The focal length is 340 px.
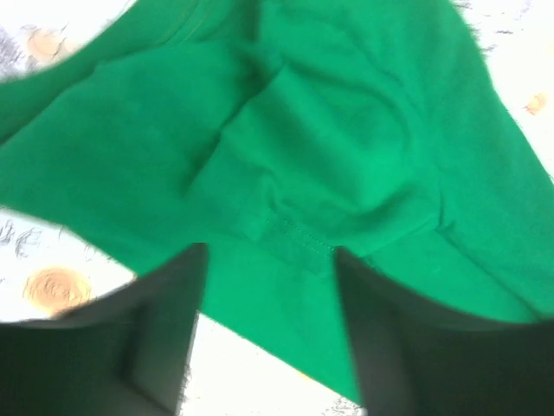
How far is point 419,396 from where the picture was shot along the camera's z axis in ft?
0.212

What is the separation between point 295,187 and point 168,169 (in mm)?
76

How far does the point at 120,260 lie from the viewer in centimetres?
20.4

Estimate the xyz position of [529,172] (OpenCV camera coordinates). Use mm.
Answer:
(209, -31, 270)

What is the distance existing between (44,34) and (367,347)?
189mm

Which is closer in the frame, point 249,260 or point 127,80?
point 127,80

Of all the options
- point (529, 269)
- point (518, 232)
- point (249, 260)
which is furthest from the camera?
point (529, 269)

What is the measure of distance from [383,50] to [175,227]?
0.161 m

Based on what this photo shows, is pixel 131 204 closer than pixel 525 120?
Yes

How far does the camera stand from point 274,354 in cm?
28.0

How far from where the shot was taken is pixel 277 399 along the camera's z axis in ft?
1.027

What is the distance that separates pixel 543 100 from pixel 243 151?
8.97 inches

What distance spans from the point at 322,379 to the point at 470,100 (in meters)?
0.259

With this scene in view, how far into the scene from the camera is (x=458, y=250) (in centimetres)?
28.6

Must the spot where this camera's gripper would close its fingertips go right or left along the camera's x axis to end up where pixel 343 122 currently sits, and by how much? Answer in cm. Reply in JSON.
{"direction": "right", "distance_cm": 4.2}

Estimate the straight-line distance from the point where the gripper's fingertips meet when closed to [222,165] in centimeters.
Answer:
6.9

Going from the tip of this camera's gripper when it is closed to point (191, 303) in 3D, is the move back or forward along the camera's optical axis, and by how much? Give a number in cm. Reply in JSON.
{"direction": "back", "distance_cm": 2.9}

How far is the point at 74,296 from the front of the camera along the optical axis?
0.711 feet

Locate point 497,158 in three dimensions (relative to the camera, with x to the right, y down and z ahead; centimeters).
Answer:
(17.3, -4.0, 25.5)

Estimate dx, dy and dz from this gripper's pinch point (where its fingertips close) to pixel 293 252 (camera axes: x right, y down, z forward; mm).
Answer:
(18, 11, 87)

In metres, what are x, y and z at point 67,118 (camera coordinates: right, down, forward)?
(-0.091, -0.042, 0.151)

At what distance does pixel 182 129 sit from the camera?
0.181 meters

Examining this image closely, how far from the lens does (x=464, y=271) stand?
30.0cm

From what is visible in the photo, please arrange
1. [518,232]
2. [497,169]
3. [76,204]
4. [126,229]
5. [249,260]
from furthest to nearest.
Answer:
[518,232] → [497,169] → [249,260] → [126,229] → [76,204]

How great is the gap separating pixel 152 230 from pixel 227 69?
0.101 metres

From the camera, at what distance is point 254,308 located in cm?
25.4

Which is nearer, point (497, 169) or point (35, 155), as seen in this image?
point (35, 155)
